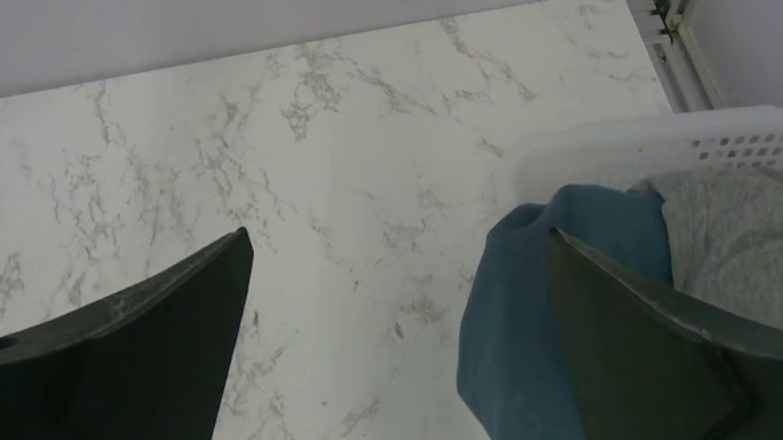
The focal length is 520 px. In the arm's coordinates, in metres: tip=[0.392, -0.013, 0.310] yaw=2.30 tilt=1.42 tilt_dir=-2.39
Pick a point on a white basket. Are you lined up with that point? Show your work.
White basket: pixel (617, 147)
Spot straight below the gripper: (458, 401)
Error right in the image: about 0.130 m
Error up in the image: about 0.150 m
Image right, in the arm's axes = (cos(yaw), sin(yaw)) = (cos(2.30), sin(2.30)) = (-0.666, 0.746)
Image up, in the arm's axes = (-sin(yaw), cos(yaw)) = (-0.746, -0.666)
Move = error right * image right + error up * image up = 0.130 * (-0.666, 0.746) + 0.150 * (-0.746, -0.666) = (-0.198, -0.003) m
New position = tip + move = (0.392, -0.013) + (-0.198, -0.003) = (0.194, -0.016) m
Length of the move = sqrt((-0.198)^2 + (-0.003)^2) = 0.198 m
Lined up (within 0.02 m)? 0.198 >= 0.02, so no
